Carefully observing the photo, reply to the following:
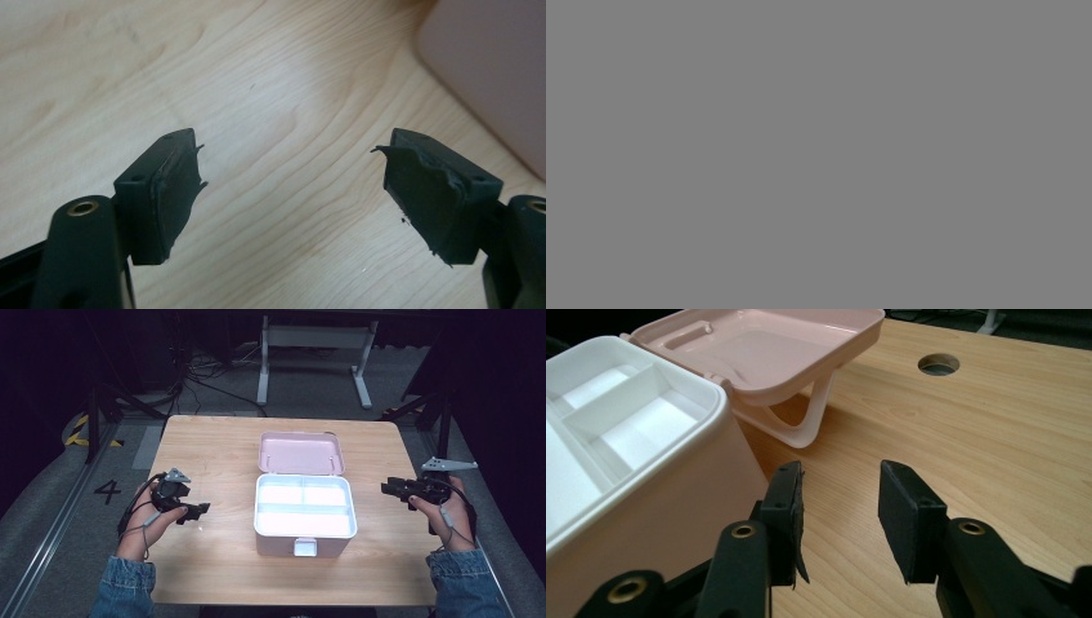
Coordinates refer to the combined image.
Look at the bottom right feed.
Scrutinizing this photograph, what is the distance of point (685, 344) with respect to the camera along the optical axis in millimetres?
308

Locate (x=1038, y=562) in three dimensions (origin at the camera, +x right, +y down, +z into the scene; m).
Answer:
(0.156, 0.070, 0.197)

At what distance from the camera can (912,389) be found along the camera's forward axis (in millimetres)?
336

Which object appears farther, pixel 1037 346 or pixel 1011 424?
pixel 1037 346

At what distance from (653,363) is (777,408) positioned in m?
0.158

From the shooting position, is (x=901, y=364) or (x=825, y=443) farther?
(x=901, y=364)

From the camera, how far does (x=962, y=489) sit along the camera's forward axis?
0.792ft

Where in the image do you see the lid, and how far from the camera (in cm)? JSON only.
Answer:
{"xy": [757, 348], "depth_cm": 28.5}

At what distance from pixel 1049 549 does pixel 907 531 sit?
0.638 ft

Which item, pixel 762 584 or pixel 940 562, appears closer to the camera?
pixel 762 584

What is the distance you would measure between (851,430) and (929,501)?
0.795 ft

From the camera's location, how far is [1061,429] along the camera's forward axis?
0.856 ft

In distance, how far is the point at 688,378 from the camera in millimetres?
188

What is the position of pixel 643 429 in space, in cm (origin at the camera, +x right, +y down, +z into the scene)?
(-13.0, -2.5, 20.6)

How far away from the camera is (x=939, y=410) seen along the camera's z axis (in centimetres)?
30.7

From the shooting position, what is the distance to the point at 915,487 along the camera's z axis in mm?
81

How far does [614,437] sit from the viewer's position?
205 mm

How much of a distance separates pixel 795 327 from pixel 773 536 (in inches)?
11.21

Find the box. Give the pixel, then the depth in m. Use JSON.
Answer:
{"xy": [675, 496], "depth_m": 0.156}
